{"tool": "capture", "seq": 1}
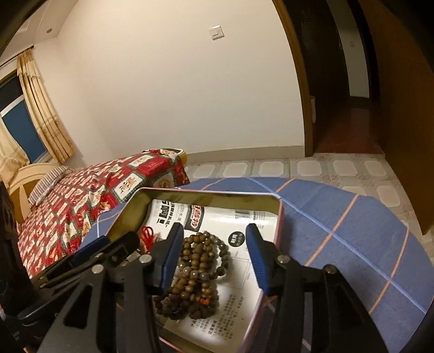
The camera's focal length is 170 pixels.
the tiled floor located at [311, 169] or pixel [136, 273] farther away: tiled floor located at [311, 169]
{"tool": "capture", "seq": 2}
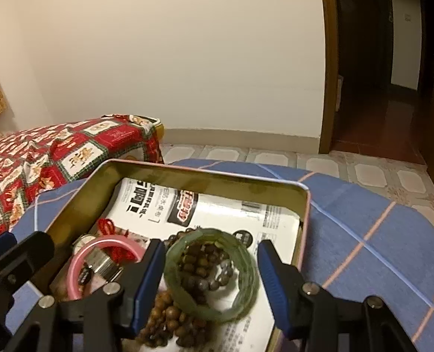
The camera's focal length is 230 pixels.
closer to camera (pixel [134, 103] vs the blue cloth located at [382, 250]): blue cloth located at [382, 250]
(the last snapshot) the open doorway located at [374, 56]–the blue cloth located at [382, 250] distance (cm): 278.2
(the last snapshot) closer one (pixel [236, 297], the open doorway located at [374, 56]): pixel [236, 297]
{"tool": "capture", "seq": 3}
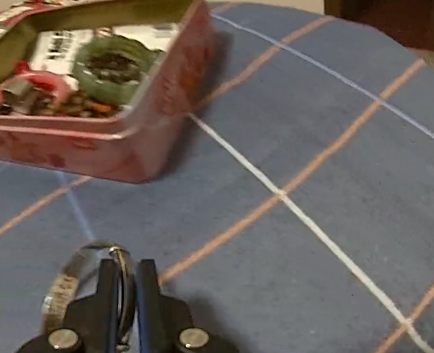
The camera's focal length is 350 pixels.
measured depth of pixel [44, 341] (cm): 6.9
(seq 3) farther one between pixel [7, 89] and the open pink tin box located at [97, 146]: pixel [7, 89]
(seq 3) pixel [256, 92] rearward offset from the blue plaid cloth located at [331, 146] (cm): 3.9
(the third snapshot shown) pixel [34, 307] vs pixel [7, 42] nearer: pixel [34, 307]
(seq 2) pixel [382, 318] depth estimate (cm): 5.1
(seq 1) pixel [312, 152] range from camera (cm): 113.7
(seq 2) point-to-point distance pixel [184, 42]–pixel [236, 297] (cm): 127.7
